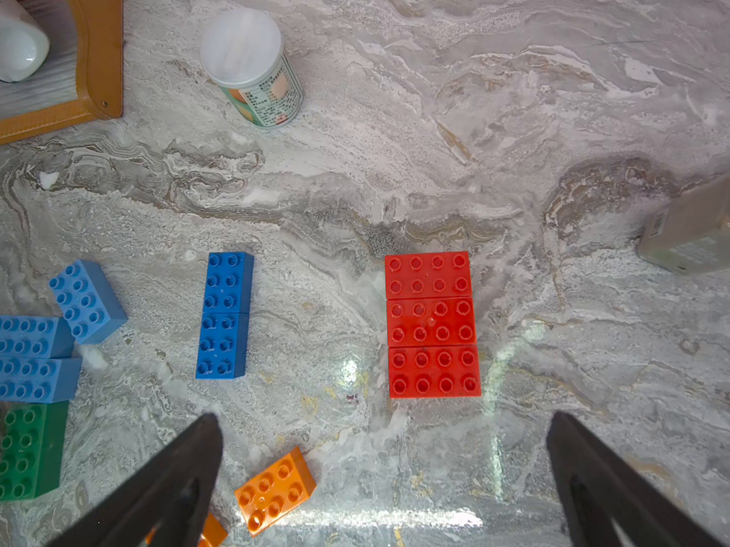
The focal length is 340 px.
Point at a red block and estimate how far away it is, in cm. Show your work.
Pixel: (426, 371)
Opposite edges: (389, 373), (479, 370)
Size in the image = sqrt((479 - 389)^2 + (373 - 370)^2) = 90 px
Actual size: about 6.3 cm
Depth = focal length * actual size / size in the image = 340 * 6.3 / 90 = 23.8 cm
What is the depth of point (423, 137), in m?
0.323
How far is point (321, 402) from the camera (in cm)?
27.6
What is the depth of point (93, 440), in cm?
28.1
